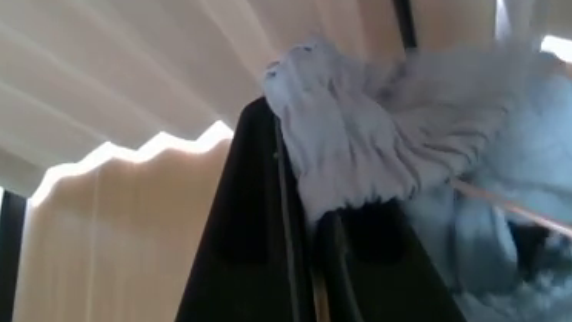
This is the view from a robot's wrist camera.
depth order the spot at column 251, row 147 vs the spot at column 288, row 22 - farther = the spot at column 288, row 22
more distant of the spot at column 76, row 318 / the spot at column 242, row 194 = the spot at column 76, row 318
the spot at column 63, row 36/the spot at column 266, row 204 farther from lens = the spot at column 63, row 36
